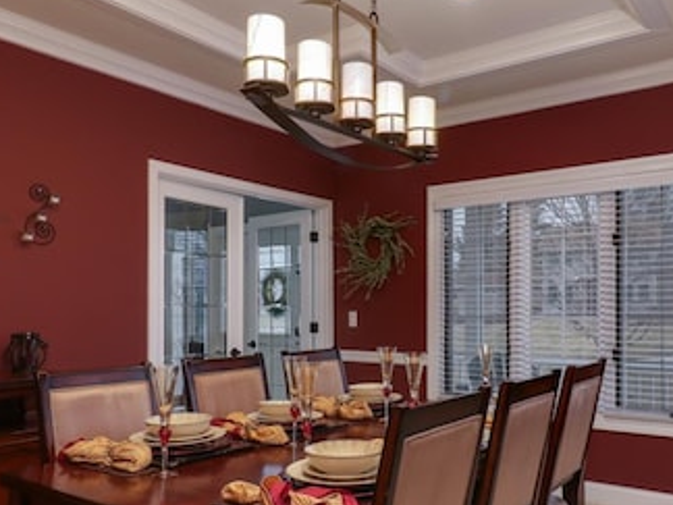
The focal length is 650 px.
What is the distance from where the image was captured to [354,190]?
5.36 meters

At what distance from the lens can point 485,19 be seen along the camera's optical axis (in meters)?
3.62

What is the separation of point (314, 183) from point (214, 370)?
8.95 feet

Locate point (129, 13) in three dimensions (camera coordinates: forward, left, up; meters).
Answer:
(3.44, 0.99, 1.15)

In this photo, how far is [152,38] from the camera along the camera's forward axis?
376 centimetres

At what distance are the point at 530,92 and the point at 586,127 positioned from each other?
45 centimetres

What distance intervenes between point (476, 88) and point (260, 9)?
1.50 meters

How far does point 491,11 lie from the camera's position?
3.52 meters

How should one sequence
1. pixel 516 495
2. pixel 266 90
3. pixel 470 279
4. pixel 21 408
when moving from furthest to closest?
1. pixel 470 279
2. pixel 21 408
3. pixel 266 90
4. pixel 516 495

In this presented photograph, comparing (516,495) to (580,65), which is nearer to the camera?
(516,495)

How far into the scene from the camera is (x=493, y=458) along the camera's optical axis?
5.46 ft

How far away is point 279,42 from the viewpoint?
2251mm

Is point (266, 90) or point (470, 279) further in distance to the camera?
point (470, 279)

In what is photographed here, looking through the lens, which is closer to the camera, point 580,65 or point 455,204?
point 580,65

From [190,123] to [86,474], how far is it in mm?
2993

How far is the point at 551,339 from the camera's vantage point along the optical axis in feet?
13.9

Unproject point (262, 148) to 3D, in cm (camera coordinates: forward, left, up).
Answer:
(490, 52, 73)

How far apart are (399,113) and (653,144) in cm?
201

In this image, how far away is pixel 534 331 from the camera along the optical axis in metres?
4.32

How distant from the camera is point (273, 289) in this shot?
5.67 meters

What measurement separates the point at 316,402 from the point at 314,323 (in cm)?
261

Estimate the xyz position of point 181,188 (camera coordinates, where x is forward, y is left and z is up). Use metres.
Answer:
(4.42, 0.99, 0.40)

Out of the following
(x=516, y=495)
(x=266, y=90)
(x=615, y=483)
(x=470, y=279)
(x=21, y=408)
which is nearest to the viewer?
(x=516, y=495)
